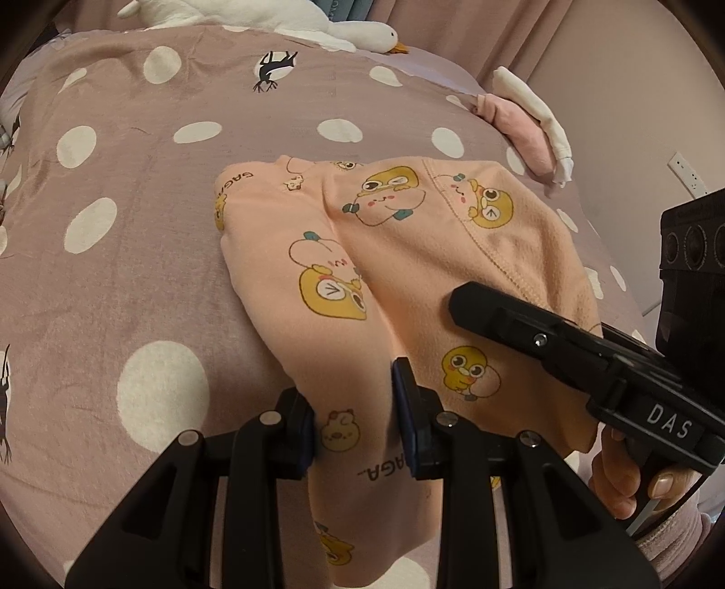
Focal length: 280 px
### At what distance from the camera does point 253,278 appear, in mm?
approx. 110 mm

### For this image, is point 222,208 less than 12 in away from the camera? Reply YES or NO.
YES

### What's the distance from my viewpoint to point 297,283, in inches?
approx. 4.2 in

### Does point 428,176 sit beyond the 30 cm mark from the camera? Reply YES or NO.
NO

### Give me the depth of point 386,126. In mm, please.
approx. 385 mm

